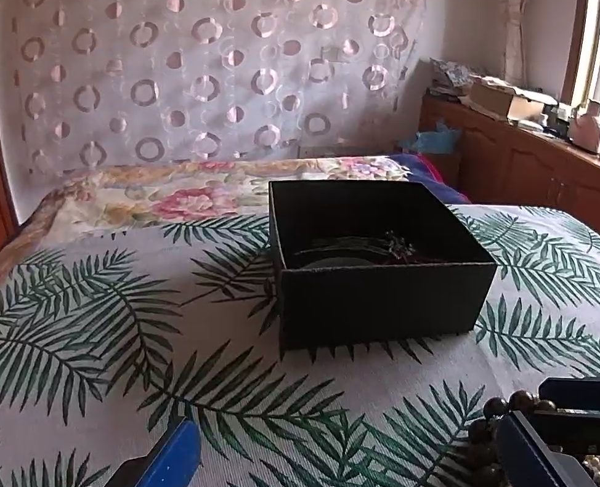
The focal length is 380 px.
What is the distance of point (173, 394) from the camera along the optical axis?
186 millimetres

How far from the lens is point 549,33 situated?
5.009 feet

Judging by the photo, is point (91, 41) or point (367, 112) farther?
point (367, 112)

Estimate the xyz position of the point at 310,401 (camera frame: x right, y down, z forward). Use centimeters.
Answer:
(0.4, 8.1, 18.5)

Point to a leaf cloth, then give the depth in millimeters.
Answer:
(287, 484), 142 millimeters

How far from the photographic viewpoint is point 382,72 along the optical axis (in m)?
2.004

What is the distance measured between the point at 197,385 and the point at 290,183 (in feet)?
0.542

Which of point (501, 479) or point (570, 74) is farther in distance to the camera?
point (570, 74)

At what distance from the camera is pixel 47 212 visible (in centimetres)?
102.3

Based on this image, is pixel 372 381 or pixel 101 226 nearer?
pixel 372 381

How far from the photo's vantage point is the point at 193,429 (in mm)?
102

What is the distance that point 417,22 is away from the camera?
1.891m

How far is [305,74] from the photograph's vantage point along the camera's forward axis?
1953 mm

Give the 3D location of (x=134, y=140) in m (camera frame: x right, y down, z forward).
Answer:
(-0.903, -0.590, 1.883)

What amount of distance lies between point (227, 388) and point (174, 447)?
0.104 meters

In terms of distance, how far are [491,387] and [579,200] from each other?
140.1 cm

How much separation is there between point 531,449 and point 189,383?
0.173 m

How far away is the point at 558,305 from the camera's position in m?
0.258

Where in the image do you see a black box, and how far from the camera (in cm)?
[381, 287], 19.9 cm
